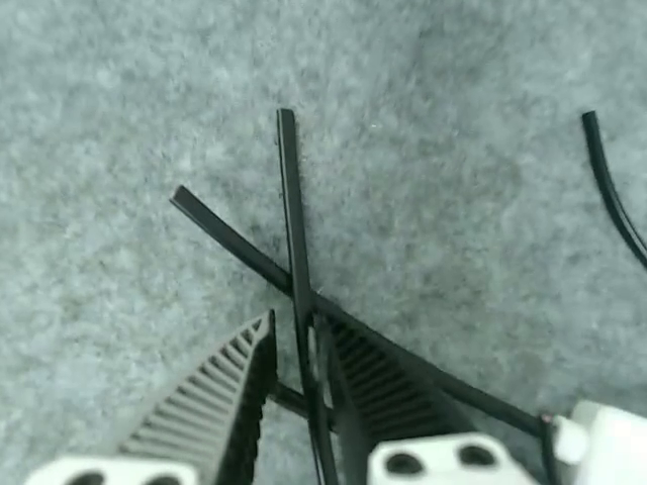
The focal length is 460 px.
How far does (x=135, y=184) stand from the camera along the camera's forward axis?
129 millimetres

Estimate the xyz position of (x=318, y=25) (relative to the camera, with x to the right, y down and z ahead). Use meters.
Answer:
(-0.001, -0.065, 0.138)

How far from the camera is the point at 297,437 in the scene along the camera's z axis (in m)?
0.13

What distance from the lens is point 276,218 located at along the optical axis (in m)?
0.14

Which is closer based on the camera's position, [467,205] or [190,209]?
[190,209]

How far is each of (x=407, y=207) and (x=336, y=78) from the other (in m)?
0.04

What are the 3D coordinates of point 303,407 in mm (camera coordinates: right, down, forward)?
(-5, 47, 132)

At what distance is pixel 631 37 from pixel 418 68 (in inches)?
3.08

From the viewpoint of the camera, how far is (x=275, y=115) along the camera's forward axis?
5.34 inches

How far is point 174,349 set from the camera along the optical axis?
0.13 m

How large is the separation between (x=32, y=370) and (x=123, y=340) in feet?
0.08

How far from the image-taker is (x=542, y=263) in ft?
0.49

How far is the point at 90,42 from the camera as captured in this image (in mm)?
128

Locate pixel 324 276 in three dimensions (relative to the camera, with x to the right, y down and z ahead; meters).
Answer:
(0.001, 0.010, 0.137)

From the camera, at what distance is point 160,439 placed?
8.0 centimetres

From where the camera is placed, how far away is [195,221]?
0.12 metres

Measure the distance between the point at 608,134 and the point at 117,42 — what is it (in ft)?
0.51

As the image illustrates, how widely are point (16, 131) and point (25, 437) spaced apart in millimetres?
83

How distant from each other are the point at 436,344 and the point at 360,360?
0.154ft
